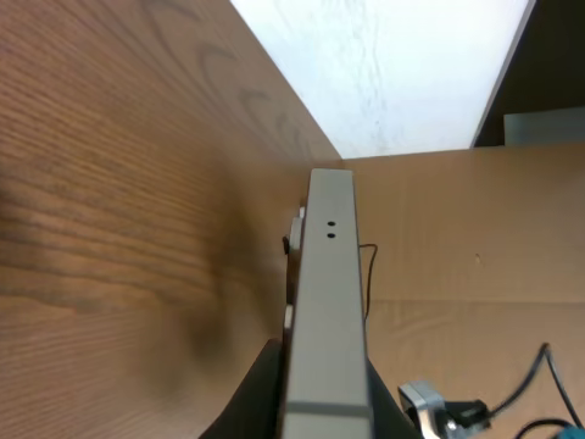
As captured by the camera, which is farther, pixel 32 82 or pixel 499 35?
pixel 499 35

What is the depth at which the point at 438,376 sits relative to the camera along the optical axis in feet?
3.291

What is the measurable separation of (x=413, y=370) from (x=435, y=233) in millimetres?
367

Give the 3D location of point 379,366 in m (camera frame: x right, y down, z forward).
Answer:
(0.235, 0.395, 1.050)

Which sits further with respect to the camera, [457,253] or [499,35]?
[457,253]

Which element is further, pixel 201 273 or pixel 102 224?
pixel 201 273

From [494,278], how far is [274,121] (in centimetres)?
72.1

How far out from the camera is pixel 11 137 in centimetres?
22.3

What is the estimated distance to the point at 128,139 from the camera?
310mm

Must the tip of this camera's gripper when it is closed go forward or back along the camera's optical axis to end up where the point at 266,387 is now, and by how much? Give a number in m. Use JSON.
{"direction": "back", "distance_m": 0.025}

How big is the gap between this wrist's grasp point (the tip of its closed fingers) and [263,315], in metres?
0.481

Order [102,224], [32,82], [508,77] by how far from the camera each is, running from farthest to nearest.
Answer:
[508,77] → [102,224] → [32,82]

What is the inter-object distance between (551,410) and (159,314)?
998 millimetres

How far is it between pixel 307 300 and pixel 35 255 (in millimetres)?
215

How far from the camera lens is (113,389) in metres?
0.287

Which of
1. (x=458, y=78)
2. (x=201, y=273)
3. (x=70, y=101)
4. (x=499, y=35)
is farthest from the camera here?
(x=458, y=78)

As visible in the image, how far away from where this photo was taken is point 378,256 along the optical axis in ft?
3.598

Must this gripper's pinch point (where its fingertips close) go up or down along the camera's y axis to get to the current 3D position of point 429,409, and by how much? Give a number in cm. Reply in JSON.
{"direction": "down", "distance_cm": 11.3}

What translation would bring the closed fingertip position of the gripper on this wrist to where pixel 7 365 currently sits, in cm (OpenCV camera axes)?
(-15.5, 4.4, 12.1)

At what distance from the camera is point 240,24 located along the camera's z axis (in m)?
0.518

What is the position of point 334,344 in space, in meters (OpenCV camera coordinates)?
(0.008, 0.023, 0.072)

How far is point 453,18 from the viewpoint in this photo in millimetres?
523

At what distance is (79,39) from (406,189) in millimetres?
948

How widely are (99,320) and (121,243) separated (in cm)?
5.6

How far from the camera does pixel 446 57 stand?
2.033 feet

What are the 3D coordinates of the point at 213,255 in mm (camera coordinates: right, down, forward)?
(-84, 39, 431)

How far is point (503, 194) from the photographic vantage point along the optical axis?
1006mm
